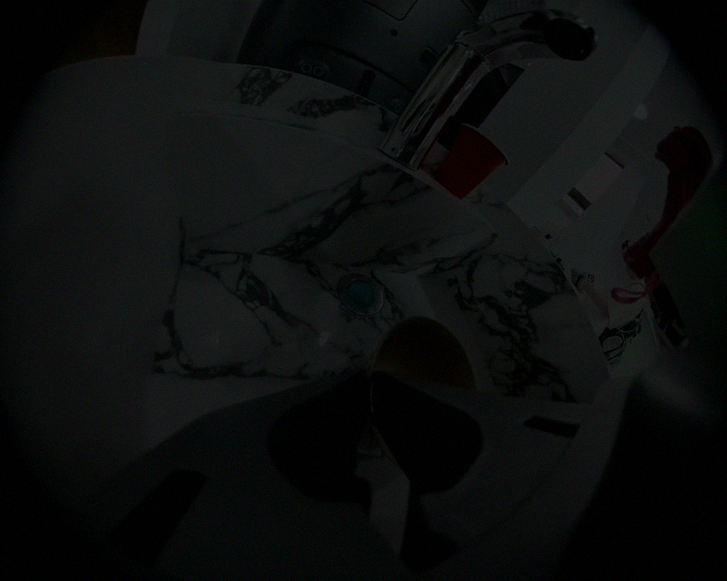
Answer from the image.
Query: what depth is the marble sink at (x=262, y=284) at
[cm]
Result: Around 15.6 cm.
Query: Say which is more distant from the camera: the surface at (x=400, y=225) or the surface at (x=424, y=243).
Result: The surface at (x=424, y=243).
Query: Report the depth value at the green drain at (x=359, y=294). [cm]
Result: Around 20.5 cm.
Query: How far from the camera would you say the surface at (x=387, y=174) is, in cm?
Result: Around 12.8 cm.
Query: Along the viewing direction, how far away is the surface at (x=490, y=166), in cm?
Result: Around 14.6 cm.
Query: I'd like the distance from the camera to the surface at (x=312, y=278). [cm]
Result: Around 18.7 cm.
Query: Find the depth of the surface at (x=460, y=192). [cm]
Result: Around 18.4 cm.
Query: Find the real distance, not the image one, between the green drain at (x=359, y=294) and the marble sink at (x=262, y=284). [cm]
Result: Around 10.7 cm.
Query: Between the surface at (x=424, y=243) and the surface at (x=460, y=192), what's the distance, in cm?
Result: Around 8.2 cm.
